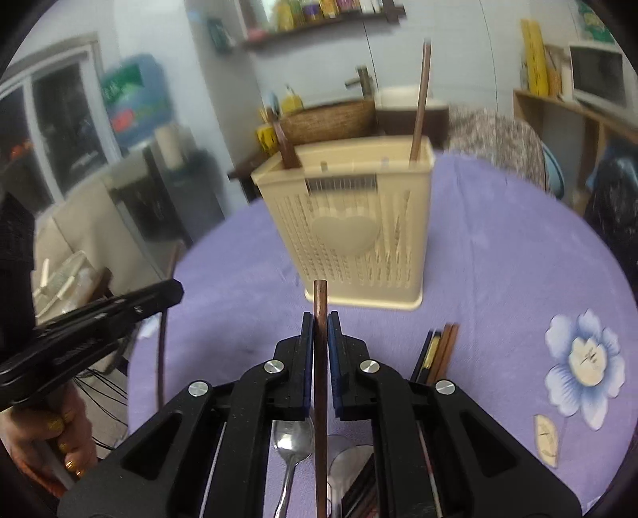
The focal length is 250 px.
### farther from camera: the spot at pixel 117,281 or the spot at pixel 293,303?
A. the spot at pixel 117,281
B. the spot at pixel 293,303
A

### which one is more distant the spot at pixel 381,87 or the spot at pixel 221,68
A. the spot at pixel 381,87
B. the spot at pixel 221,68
A

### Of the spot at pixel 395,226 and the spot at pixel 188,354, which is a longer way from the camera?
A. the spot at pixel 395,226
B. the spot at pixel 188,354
B

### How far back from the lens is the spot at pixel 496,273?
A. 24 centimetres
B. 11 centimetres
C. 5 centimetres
A

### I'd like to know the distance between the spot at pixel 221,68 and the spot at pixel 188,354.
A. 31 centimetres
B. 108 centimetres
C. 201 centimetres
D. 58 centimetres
B

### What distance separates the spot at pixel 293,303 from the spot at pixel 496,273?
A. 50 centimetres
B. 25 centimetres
B

